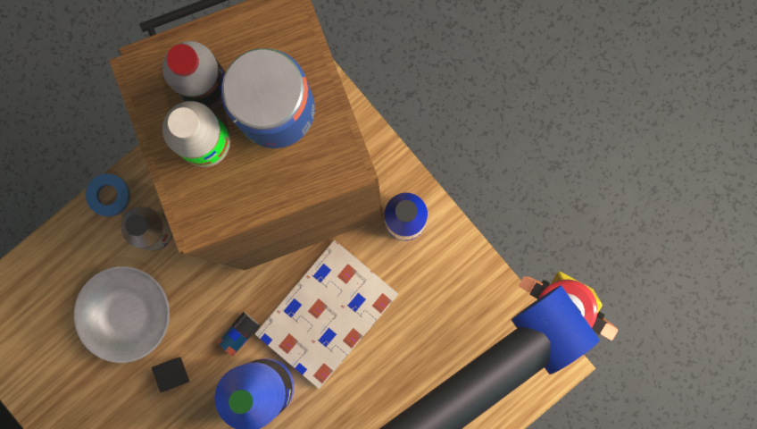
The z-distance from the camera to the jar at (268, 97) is 1.27 m.
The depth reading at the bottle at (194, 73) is 1.28 m.
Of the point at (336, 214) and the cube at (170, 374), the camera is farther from the cube at (170, 374).
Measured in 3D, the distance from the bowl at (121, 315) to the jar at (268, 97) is 0.79 m.
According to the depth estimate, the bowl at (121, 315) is 1.95 m from the camera.
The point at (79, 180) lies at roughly 2.67 m from the camera.
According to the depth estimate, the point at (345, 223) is 1.80 m from the camera.
